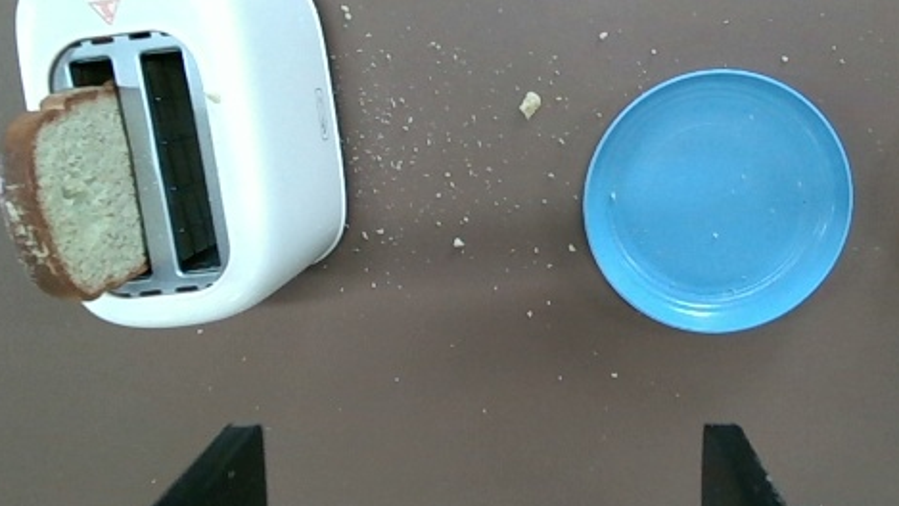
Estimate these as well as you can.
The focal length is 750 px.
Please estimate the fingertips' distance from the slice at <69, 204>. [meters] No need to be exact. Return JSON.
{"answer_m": 0.31}
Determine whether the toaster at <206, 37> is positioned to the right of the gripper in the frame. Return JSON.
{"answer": false}
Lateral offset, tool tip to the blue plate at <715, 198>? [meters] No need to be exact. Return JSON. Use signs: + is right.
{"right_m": 0.15}
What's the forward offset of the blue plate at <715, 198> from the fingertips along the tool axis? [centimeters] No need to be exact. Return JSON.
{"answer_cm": 40}
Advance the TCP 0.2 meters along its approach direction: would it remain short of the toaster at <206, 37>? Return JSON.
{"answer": true}
